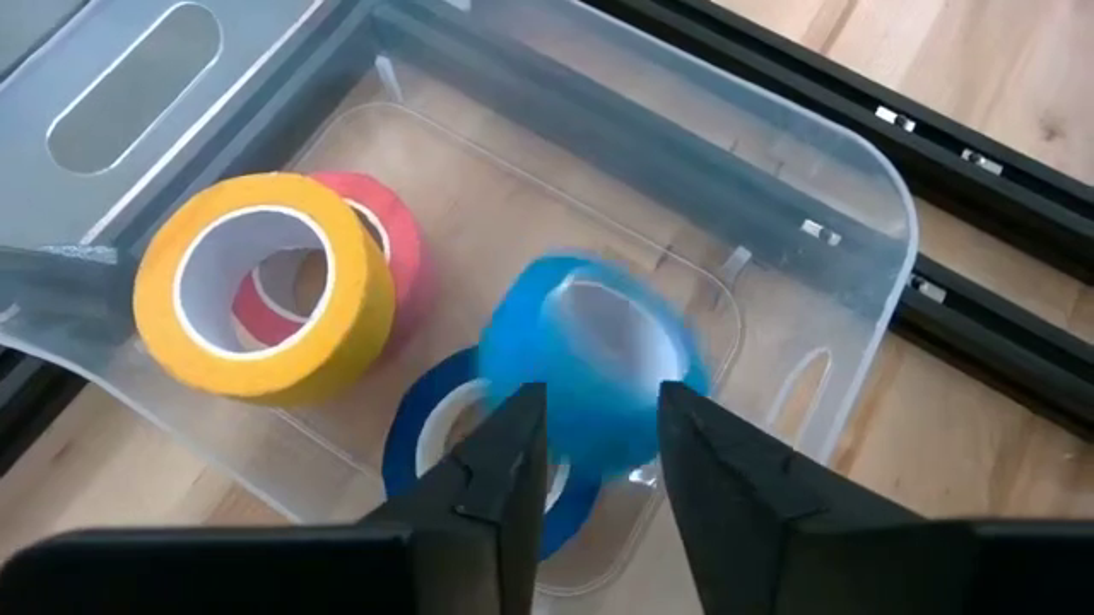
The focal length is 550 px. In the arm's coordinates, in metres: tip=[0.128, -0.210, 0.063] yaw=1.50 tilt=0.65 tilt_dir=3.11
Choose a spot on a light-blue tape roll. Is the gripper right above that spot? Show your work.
Light-blue tape roll: pixel (582, 349)
Where the gripper would land: (603, 414)
Gap right in the image ≈ -0.005 m
Gap up in the image ≈ 0.016 m
Image right, in the arm's axes = (cos(yaw), sin(yaw)) = (cos(1.50), sin(1.50)) = (0.071, 0.997)
Image up, in the arm's axes = (-sin(yaw), cos(yaw)) = (-0.997, 0.071)
Move = gap right × image right + gap up × image up = -0.005 × (0.071, 0.997) + 0.016 × (-0.997, 0.071) = (-0.016, -0.004) m
New position = tip + move = (0.128, -0.210) + (-0.016, -0.004) = (0.112, -0.214) m
Distance to move = √((-0.016)² + (-0.004)²) = 0.016 m
Lined up (within 0.02 m)? 0.016 < 0.02, so yes
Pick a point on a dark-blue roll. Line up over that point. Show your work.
Dark-blue roll: pixel (419, 434)
Where the gripper would land: (603, 414)
Gap right in the image ≈ -0.052 m
Gap up in the image ≈ -0.003 m
Image right, in the arm's axes = (cos(yaw), sin(yaw)) = (cos(1.50), sin(1.50)) = (0.071, 0.997)
Image up, in the arm's axes = (-sin(yaw), cos(yaw)) = (-0.997, 0.071)
Move = gap right × image right + gap up × image up = -0.052 × (0.071, 0.997) + (-0.003) × (-0.997, 0.071) = (-0.001, -0.052) m
New position = tip + move = (0.128, -0.210) + (-0.001, -0.052) = (0.127, -0.262) m
Distance to move = √((-0.001)² + (-0.052)²) = 0.052 m
Already lined up (within 0.02 m)? 0.052 ≥ 0.02, so no
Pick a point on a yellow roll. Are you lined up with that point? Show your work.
Yellow roll: pixel (257, 281)
Where the gripper would land: (603, 414)
Gap right in the image ≈ -0.099 m
Gap up in the image ≈ 0.040 m
Image right, in the arm's axes = (cos(yaw), sin(yaw)) = (cos(1.50), sin(1.50)) = (0.071, 0.997)
Image up, in the arm's axes = (-sin(yaw), cos(yaw)) = (-0.997, 0.071)
Move = gap right × image right + gap up × image up = -0.099 × (0.071, 0.997) + 0.040 × (-0.997, 0.071) = (-0.047, -0.096) m
New position = tip + move = (0.128, -0.210) + (-0.047, -0.096) = (0.081, -0.306) m
Distance to move = √((-0.047)² + (-0.096)²) = 0.107 m
Lined up (within 0.02 m)? 0.107 ≥ 0.02, so no
